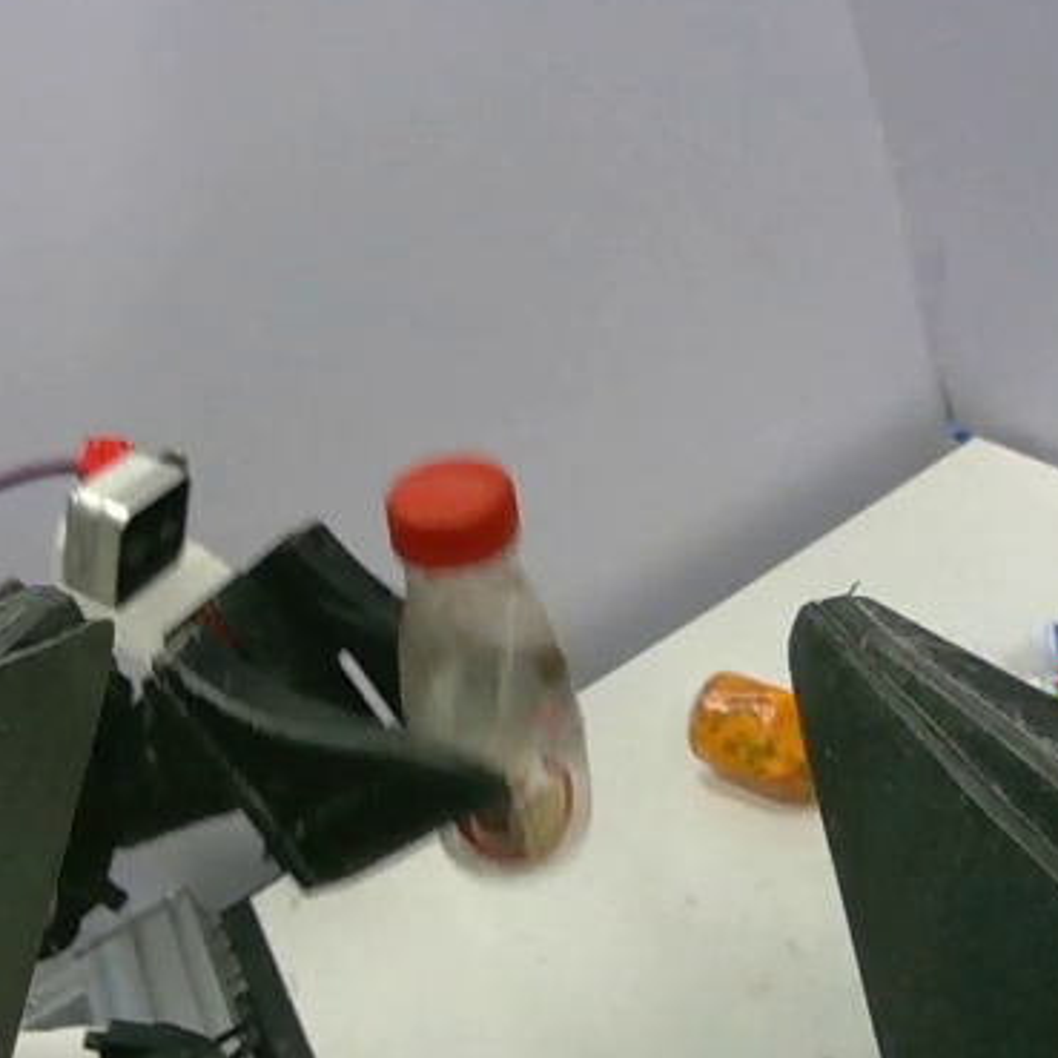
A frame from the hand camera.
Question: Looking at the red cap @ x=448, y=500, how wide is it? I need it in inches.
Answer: I'd say 1.5 in.

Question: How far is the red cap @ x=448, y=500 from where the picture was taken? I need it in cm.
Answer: About 37.4 cm.

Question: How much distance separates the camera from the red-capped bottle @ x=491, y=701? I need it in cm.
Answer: Its depth is about 39.2 cm.

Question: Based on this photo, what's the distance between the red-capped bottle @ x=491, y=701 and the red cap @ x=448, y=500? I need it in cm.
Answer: Just about 6.7 cm.

